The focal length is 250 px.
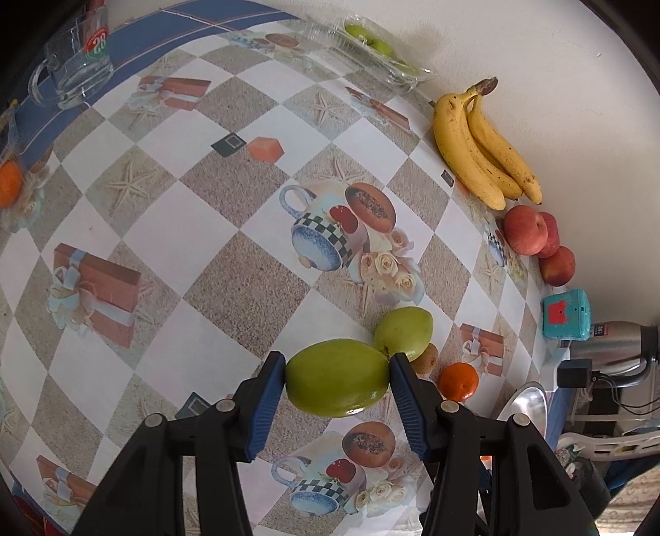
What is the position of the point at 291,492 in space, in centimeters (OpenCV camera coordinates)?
(-3.2, 15.0, 14.3)

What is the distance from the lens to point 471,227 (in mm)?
264

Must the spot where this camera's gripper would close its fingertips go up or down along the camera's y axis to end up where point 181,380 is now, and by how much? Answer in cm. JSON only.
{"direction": "down", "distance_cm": 2.3}

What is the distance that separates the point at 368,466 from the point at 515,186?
396 mm

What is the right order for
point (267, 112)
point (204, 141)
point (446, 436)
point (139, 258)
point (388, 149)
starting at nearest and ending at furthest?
point (446, 436), point (139, 258), point (204, 141), point (267, 112), point (388, 149)

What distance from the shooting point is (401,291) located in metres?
0.21

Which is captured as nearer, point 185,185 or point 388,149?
point 185,185

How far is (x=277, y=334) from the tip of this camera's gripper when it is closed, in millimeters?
51

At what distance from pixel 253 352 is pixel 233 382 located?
0.081 feet

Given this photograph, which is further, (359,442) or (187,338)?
(359,442)

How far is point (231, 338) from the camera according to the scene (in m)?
0.15

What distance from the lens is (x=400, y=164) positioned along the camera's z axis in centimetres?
23.6

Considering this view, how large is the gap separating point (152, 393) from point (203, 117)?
223 mm

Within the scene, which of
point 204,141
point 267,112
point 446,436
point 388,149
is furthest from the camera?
point 388,149

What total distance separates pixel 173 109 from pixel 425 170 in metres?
0.27

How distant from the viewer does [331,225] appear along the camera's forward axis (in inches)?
7.63

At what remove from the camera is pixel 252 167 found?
0.18m

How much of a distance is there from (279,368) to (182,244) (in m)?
0.11

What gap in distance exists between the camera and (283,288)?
0.17 metres

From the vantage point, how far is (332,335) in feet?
0.59

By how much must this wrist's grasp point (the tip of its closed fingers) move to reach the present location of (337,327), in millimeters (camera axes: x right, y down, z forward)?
(2, -8, 52)

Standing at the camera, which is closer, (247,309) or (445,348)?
(247,309)

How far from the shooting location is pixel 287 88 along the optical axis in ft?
0.65

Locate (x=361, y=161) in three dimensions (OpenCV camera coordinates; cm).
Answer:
(2.6, -12.2, 21.7)

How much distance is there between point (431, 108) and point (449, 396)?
0.40 m

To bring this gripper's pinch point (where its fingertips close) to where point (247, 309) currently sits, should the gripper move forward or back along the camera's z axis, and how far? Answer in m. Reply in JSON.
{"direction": "forward", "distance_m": 0.029}

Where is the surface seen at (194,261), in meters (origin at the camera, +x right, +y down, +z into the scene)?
(-0.093, -0.019, 0.150)
